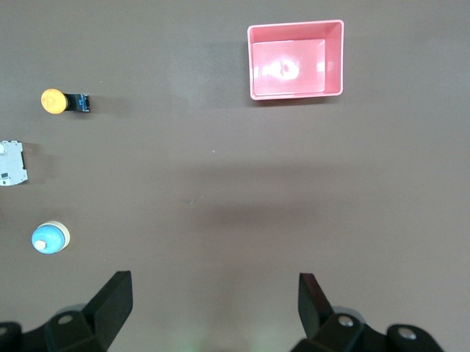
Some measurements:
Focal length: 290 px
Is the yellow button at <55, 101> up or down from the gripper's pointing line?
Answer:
up
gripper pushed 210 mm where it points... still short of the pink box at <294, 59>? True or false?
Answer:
true
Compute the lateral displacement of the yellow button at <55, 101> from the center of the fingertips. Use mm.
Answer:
left by 273 mm
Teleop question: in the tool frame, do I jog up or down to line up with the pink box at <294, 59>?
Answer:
up
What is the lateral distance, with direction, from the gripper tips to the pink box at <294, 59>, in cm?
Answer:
right by 11 cm
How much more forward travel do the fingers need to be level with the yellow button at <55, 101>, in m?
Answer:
0.30 m
